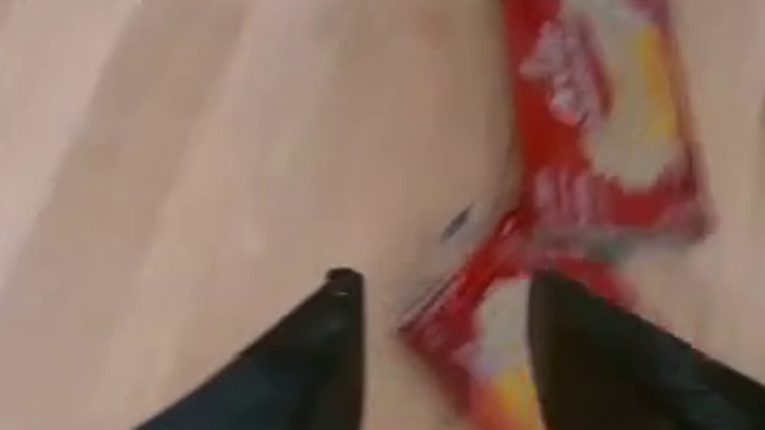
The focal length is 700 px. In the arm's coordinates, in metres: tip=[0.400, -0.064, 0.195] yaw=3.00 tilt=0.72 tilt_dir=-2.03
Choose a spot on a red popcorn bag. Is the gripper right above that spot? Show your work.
Red popcorn bag: pixel (613, 192)
Spot straight below the gripper: (290, 387)
Error right in the picture ≈ 0.149 m
Error up in the picture ≈ 0.091 m
Picture right, in the arm's axes = (cos(yaw), sin(yaw)) = (cos(3.00), sin(3.00)) = (-0.990, 0.141)
Picture up, in the arm's axes = (-sin(yaw), cos(yaw)) = (-0.141, -0.990)
Move = error right × picture right + error up × picture up = 0.149 × (-0.990, 0.141) + 0.091 × (-0.141, -0.990) = (-0.160, -0.069) m
Goal = tip + move = (0.400, -0.064) + (-0.160, -0.069) = (0.240, -0.133) m
Length of the move = √((-0.160)² + (-0.069)²) = 0.174 m
Lined up (within 0.02 m)? 0.174 ≥ 0.02, so no
